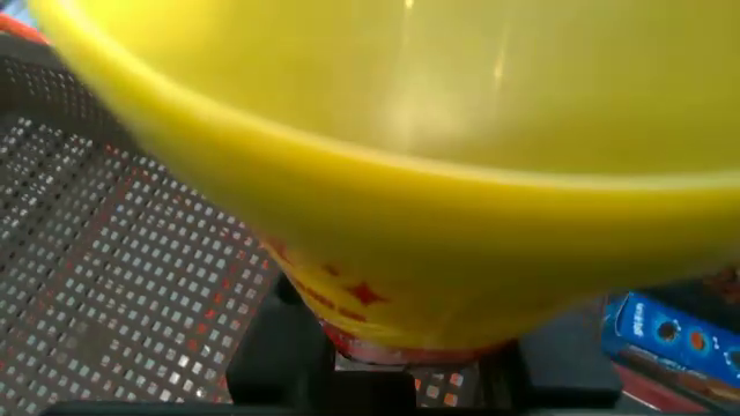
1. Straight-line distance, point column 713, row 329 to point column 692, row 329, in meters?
about 0.021 m
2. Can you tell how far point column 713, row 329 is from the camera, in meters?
about 0.387 m
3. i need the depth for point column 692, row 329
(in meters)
about 0.389 m
